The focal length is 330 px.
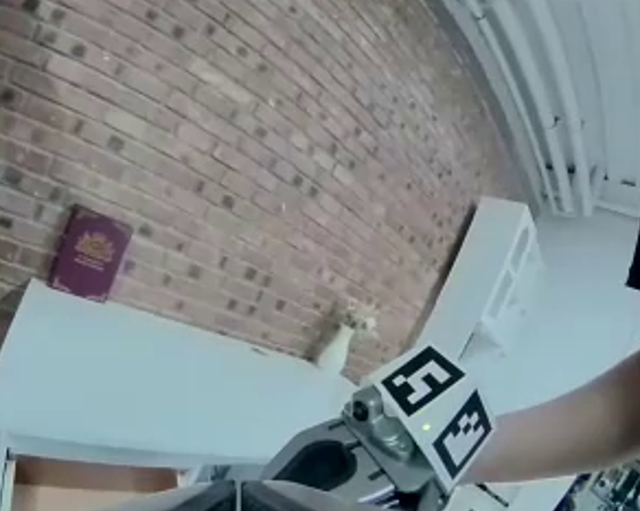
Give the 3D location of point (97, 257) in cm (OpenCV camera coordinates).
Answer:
(-54.2, -1.4, 70.6)

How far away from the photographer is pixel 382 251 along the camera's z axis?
1.51 meters

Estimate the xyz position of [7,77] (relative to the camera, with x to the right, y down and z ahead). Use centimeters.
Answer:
(-66.7, -45.9, 52.9)

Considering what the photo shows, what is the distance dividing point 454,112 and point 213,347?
1597 mm

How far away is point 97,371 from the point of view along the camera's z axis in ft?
1.41

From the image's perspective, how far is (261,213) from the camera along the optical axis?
1065 mm

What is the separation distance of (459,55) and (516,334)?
180.3cm

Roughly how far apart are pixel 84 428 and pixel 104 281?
53.3 centimetres

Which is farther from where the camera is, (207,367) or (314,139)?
(314,139)

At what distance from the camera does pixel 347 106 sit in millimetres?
1210

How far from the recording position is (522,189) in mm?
2494

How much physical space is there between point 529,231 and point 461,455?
1970mm

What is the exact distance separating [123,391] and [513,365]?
2.73 m

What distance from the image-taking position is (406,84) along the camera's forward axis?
55.05 inches

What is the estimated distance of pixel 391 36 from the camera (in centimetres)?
129.2

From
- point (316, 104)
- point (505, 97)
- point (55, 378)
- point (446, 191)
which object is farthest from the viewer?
point (505, 97)

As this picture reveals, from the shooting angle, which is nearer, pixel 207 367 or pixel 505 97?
pixel 207 367

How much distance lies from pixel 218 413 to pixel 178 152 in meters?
0.69

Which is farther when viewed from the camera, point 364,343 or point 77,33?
point 364,343

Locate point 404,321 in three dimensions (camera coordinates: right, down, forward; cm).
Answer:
(45.7, 33.9, 178.5)

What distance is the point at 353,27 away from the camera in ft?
3.81

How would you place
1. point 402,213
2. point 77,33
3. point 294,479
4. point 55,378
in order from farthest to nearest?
point 402,213
point 77,33
point 55,378
point 294,479

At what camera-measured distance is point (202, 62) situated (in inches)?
33.18
